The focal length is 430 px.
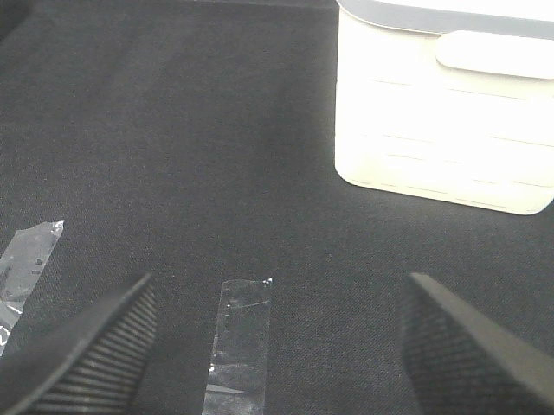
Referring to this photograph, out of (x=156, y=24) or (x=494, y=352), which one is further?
(x=156, y=24)

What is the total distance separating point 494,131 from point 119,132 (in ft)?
1.263

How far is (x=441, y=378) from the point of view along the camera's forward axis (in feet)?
0.316

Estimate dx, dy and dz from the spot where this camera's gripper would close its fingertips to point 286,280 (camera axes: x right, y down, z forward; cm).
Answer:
(0.8, 4.7, 26.2)

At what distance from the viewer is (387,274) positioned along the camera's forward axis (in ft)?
1.271

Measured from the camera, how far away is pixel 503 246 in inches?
15.98

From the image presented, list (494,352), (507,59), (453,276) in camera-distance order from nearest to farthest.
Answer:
(494,352) → (507,59) → (453,276)

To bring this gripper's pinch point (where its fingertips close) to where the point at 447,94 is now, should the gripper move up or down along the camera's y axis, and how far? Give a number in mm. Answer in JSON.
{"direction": "up", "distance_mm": 105}

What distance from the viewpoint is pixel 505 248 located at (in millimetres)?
405

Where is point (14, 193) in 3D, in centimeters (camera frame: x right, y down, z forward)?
(-26.6, 0.1, 44.2)

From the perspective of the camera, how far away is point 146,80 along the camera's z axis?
1.831ft

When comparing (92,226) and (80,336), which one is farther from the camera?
(92,226)

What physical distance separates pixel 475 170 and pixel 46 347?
38.2cm

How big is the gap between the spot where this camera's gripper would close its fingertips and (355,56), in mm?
243

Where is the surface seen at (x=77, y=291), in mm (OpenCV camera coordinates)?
(-172, 85, 376)

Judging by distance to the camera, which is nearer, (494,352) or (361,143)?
(494,352)

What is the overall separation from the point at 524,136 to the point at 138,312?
33.5 centimetres

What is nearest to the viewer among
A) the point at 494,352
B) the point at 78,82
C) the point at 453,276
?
the point at 494,352

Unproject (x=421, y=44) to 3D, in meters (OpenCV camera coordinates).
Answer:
(0.098, -0.100, 0.295)

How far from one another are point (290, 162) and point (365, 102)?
0.139m

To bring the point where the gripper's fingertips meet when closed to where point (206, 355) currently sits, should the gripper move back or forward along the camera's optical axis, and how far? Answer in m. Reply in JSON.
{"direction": "forward", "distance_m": 0.222}

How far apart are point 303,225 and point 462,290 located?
0.151 meters

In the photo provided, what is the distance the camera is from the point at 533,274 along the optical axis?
15.28 inches

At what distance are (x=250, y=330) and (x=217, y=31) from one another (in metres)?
0.449

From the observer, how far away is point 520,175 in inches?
14.93

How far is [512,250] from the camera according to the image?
40.4cm

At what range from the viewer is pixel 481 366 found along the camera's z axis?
80mm
